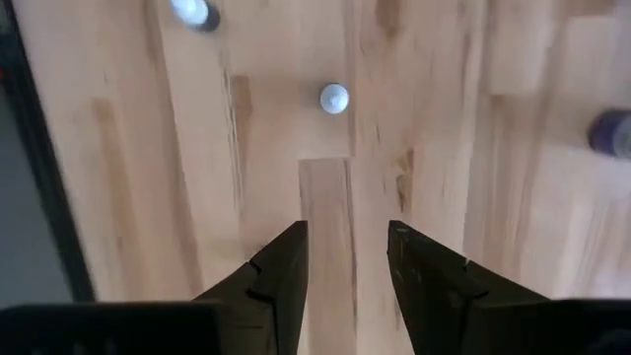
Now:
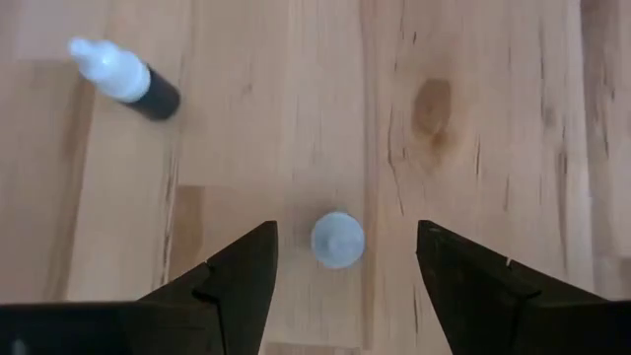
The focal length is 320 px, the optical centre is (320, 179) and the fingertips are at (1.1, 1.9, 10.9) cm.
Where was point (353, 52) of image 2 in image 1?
out of view
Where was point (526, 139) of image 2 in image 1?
[447, 24]
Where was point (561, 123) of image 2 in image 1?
[470, 12]
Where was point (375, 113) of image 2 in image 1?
[350, 16]
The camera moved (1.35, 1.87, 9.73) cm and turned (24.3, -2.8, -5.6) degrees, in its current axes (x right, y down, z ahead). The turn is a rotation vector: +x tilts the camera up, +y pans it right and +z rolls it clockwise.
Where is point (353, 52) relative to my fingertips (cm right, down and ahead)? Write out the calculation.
Match in image 1: out of view, so can't triangulate
Depth ≈ 14.4 cm
Right of the camera = (x − centre x) × depth / focal length = (353 − 320) × 14.4 / 320 = 1.5 cm
Down from the camera = (y − centre y) × depth / focal length = (52 − 179) × 14.4 / 320 = -5.7 cm
From the fingertips = (right, down, depth) − fingertips = (1.5, -5.7, 14.4) − (1.1, 1.9, 10.9) = (0.4, -7.6, 3.5) cm
Between the fingers? no
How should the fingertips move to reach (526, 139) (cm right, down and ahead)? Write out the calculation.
Match in image 1: (447, 24)
Lens distortion: small
With the camera's turn undone = (447, 24) rotated by (-24.3, 2.8, 5.6) degrees = (460, 181)
Parallax in x = 460 − 526 = -66 px
Pixels from centre = 460 − 320 = 140 px
Depth = (focal length × move right − pixels from centre × move ahead) / parallax = (320 × 1.35 − 140 × 9.73) / (-66) = (432 − 1362.2) / (-66) = -930.2 / (-66) = 14.1 cm
Right of the camera = (x − centre x) × depth / focal length = (526 − 320) × 14.1 / 320 = 9.1 cm
Down from the camera = (y − centre y) × depth / focal length = (139 − 179) × 14.1 / 320 = -1.8 cm
From the fingertips = (right, down, depth) − fingertips = (9.1, -1.8, 14.1) − (1.1, 1.9, 10.9) = (8.0, -3.7, 3.2) cm
Between the fingers? no
